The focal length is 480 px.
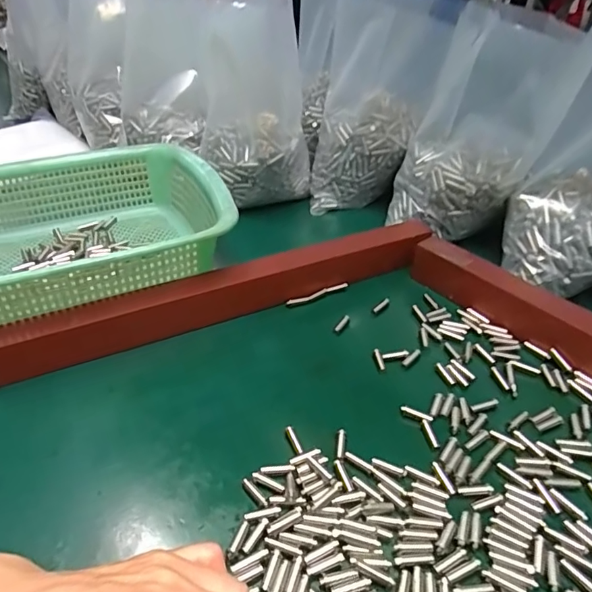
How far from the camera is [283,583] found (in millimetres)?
251

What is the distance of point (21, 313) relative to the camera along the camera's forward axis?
1.126ft

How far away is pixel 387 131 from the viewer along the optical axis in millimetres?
535

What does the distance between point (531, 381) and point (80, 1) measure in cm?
70.7

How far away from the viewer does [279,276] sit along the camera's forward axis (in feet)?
1.36

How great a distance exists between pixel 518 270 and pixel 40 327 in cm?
40.3

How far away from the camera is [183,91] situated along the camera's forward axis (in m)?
0.58

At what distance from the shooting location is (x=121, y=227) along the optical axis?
1.701 ft

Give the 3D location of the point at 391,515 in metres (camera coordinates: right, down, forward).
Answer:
(0.053, 0.124, 0.284)

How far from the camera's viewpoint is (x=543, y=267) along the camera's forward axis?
42.9cm

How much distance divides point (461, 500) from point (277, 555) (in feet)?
0.37

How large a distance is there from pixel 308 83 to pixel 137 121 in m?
0.22

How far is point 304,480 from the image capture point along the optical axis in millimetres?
297

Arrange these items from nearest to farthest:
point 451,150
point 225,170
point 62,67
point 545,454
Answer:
point 545,454, point 451,150, point 225,170, point 62,67

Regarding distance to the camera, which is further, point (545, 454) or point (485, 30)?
point (485, 30)

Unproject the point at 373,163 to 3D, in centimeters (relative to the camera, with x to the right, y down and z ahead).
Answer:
(8.4, -14.8, 53.7)

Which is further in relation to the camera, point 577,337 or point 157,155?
point 157,155

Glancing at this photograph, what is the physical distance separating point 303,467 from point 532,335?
8.77 inches

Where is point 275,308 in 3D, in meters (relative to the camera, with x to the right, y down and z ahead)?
(-0.020, 0.011, 0.431)

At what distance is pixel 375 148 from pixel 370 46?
10.1 centimetres

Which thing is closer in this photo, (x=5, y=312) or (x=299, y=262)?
(x=5, y=312)

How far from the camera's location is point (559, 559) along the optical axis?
0.890ft

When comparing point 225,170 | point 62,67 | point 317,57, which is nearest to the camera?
point 225,170
